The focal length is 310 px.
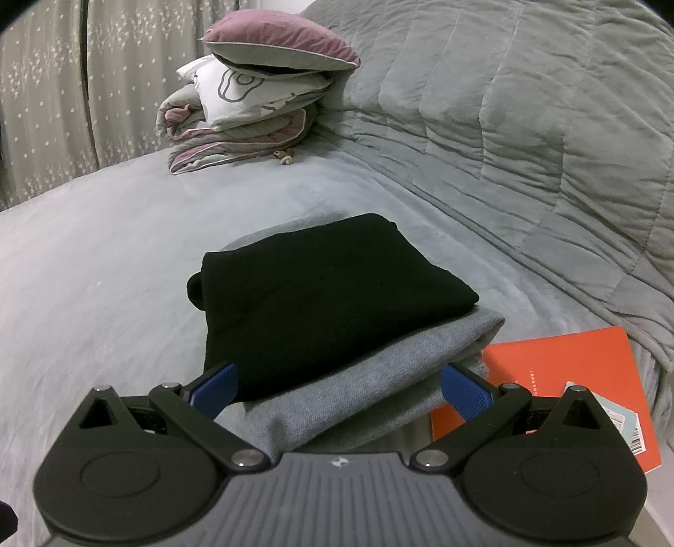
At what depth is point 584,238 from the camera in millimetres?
295

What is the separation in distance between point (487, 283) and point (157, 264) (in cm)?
45.5

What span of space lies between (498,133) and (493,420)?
431 mm

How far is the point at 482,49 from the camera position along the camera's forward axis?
34.7 cm

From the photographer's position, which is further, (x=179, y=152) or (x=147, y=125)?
(x=147, y=125)

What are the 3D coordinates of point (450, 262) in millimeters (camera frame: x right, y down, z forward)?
(140, -36, 383)

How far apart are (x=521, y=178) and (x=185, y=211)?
595 millimetres

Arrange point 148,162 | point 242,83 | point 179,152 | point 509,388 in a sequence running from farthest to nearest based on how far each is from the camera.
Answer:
point 148,162
point 179,152
point 242,83
point 509,388

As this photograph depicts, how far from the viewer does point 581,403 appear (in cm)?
6.7

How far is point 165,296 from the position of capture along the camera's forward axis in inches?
13.89

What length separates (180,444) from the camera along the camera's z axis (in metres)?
0.05

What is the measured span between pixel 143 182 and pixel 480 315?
97.7 cm

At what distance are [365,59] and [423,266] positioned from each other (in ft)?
2.23

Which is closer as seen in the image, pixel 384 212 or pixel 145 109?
pixel 384 212

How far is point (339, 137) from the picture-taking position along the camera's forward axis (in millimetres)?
793

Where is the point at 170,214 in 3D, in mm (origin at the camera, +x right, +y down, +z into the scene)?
(-344, -155, 557)

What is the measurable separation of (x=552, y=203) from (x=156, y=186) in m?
0.91

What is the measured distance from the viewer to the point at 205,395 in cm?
9.5

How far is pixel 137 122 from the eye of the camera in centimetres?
170.7

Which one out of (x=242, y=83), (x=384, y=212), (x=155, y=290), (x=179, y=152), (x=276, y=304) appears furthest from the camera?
(x=179, y=152)

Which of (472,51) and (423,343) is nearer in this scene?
(423,343)

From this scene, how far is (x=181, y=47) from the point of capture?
1.52 metres

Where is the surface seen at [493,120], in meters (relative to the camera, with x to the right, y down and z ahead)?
(0.217, -0.242, 0.358)
